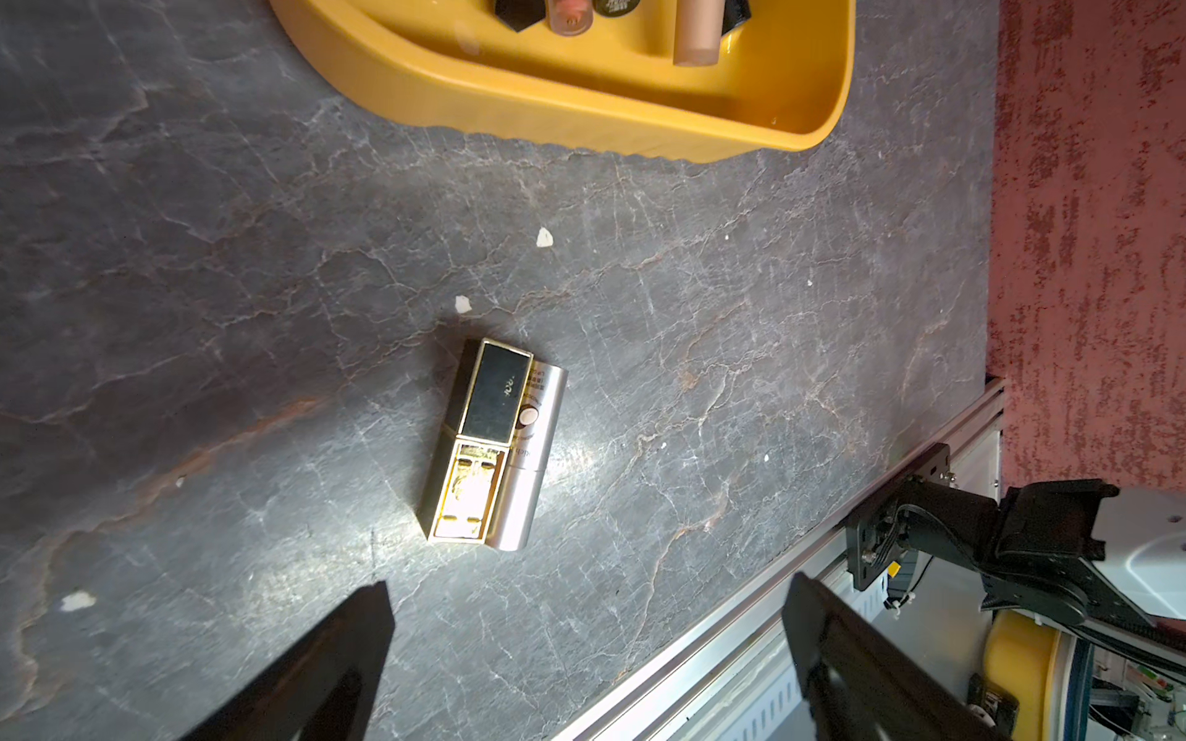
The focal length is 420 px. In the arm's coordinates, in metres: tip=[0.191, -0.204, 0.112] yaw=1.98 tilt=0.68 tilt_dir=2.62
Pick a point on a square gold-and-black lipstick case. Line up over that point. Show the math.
Square gold-and-black lipstick case: at (467, 472)
Spot straight below the gripper: (474, 488)
Error right in the picture ≈ -0.003 m
Error up in the picture ≈ 0.007 m
Picture right, in the arm's axes = (cos(yaw), sin(yaw)) = (cos(1.98), sin(1.98)) = (-0.398, 0.917)
Picture up, in the arm's axes = (-sin(yaw), cos(yaw)) = (-0.917, -0.398)
Move = error right × picture right + error up × picture up = -0.003 × (-0.398, 0.917) + 0.007 × (-0.917, -0.398) = (-0.005, -0.006) m
New position = tip + move = (0.191, -0.204) + (-0.005, -0.006) = (0.186, -0.210) m
Distance to move = √((-0.005)² + (-0.006)²) = 0.008 m
Lined up before the move (within 0.02 m)? 0.008 < 0.02, so yes
